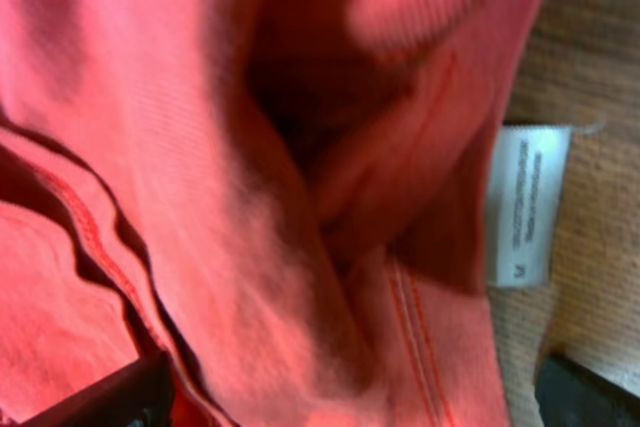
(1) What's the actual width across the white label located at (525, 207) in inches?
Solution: 0.6
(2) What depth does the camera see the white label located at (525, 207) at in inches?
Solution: 3.2
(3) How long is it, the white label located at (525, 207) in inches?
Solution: 1.3
